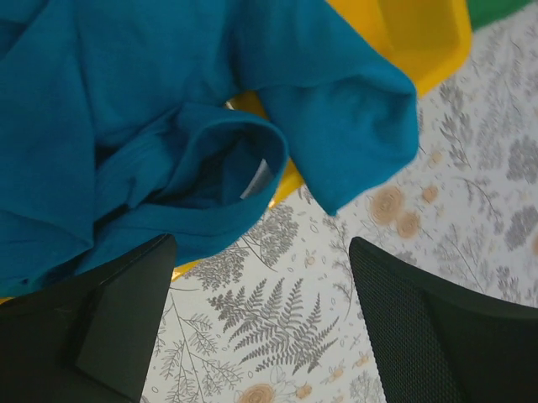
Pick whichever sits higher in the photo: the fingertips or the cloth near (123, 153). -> the cloth near (123, 153)
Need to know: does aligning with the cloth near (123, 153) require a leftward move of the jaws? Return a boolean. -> true
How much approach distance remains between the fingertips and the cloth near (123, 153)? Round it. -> around 5 centimeters
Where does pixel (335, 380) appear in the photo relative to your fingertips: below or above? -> below
